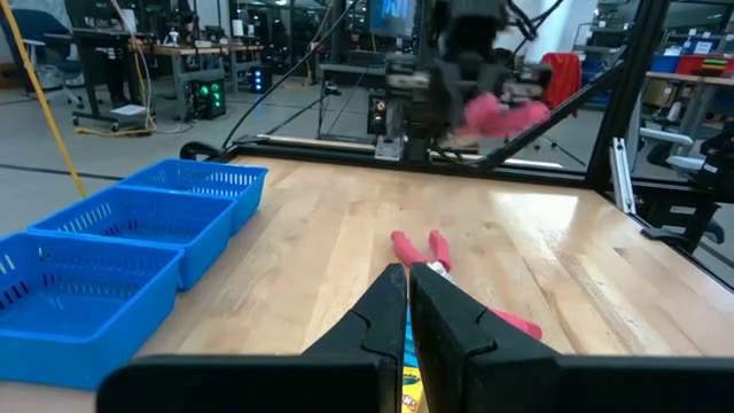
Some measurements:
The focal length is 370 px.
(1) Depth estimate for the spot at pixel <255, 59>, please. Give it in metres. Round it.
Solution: Looks like 4.24 m.
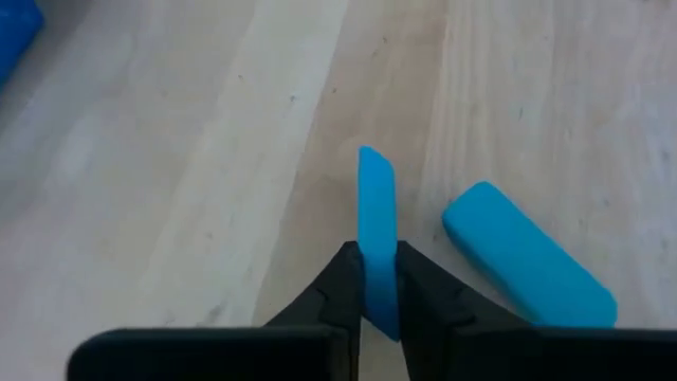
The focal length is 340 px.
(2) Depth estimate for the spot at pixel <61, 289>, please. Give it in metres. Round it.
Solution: Looks like 0.13 m.
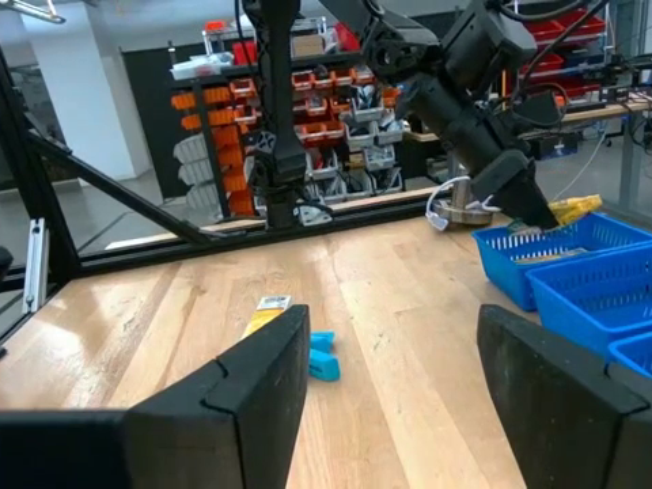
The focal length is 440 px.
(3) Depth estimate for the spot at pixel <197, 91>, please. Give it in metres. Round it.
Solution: Looks like 2.37 m.
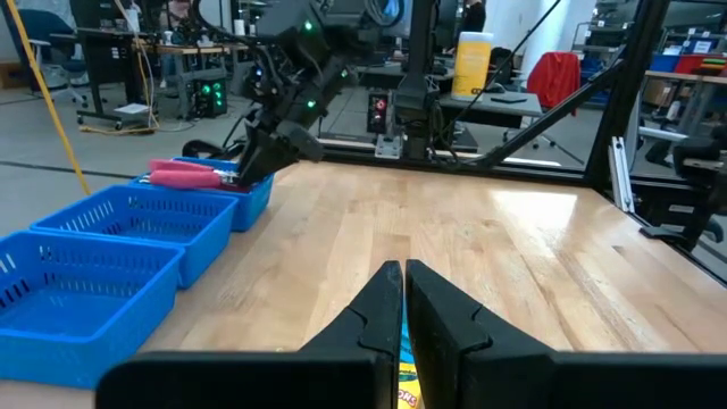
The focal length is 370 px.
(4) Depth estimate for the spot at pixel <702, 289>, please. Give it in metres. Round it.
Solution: Looks like 0.42 m.
